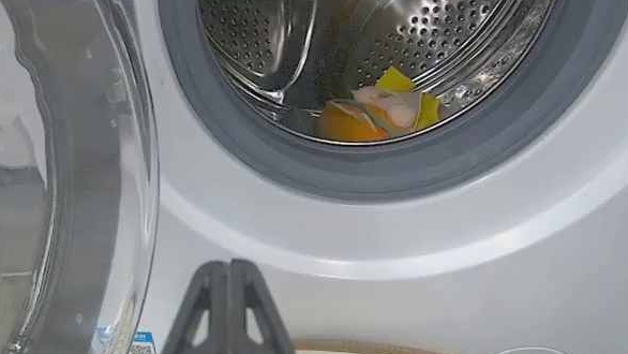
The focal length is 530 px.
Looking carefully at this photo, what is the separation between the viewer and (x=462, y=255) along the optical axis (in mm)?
515

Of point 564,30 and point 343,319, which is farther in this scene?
point 343,319

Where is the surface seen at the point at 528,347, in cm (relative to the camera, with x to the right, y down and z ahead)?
(22.5, 18.0, 56.9)

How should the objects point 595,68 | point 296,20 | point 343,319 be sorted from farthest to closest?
point 296,20 > point 343,319 > point 595,68

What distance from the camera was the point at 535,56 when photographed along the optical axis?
47.2 centimetres

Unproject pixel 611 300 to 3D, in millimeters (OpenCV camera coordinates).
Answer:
(284, 121, 534)

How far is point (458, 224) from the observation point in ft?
1.67

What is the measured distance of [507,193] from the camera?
0.49 m

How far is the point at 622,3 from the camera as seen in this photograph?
0.41 metres

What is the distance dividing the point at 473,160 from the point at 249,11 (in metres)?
0.44

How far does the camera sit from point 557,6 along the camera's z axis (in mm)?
449

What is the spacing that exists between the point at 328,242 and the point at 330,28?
39.4 centimetres

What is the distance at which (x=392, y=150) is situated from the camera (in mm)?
515

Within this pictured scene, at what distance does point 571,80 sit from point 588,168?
8.4 centimetres

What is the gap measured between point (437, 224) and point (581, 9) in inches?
7.96

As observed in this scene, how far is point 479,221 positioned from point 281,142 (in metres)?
0.20

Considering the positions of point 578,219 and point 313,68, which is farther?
point 313,68

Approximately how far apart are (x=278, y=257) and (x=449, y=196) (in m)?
0.17

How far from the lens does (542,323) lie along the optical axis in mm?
550

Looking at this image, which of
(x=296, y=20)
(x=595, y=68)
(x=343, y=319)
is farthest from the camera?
(x=296, y=20)

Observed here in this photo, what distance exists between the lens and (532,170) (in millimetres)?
482

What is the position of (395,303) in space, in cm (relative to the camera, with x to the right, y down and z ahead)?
(8.2, 12.8, 53.6)
